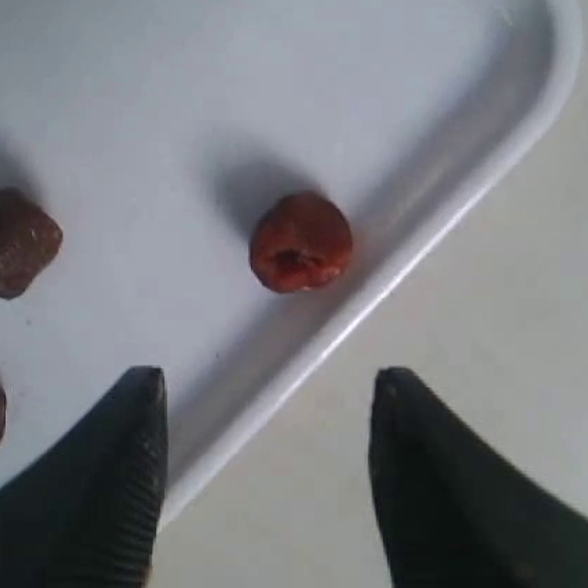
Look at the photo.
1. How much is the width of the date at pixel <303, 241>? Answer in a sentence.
The date at pixel <303, 241> is roughly 1.1 inches across.
